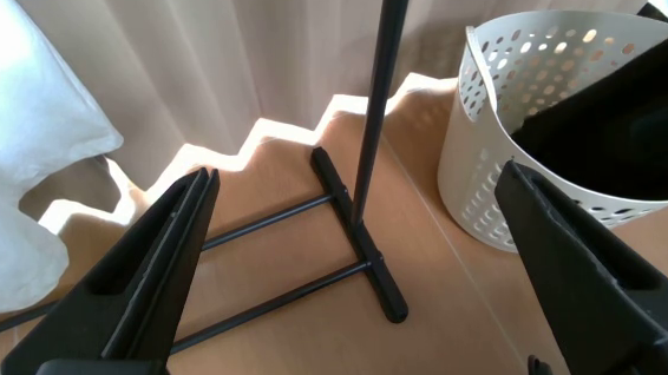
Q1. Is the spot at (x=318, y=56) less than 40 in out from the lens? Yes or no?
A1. Yes

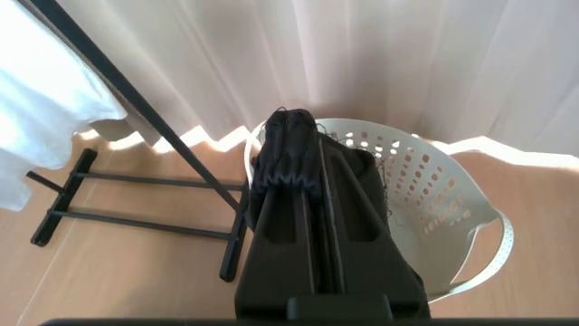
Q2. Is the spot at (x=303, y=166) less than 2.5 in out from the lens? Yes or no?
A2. No

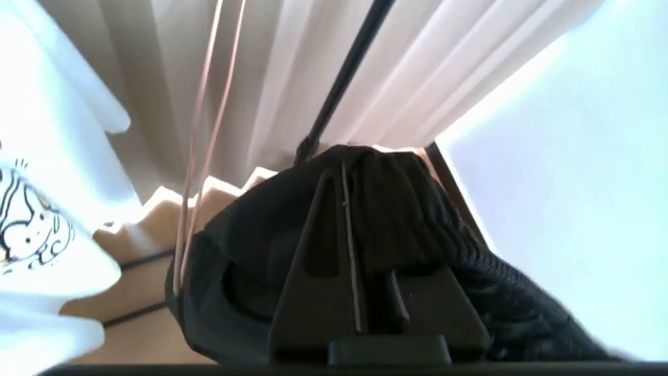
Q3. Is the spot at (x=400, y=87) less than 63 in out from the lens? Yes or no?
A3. Yes

